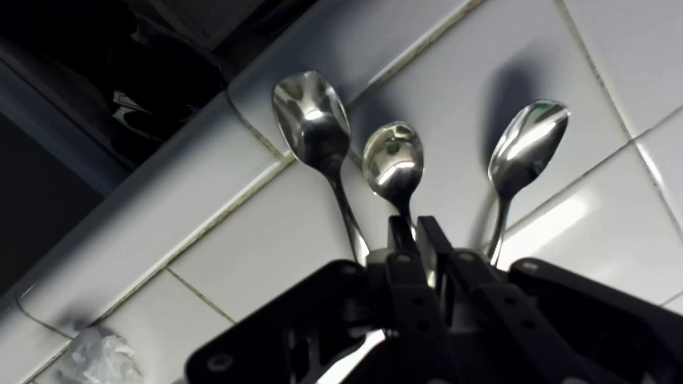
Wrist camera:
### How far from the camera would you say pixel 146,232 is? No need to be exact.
roughly 192 mm

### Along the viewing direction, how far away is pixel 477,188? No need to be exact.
roughly 201 mm

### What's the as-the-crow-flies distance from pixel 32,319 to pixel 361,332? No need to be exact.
roughly 189 mm

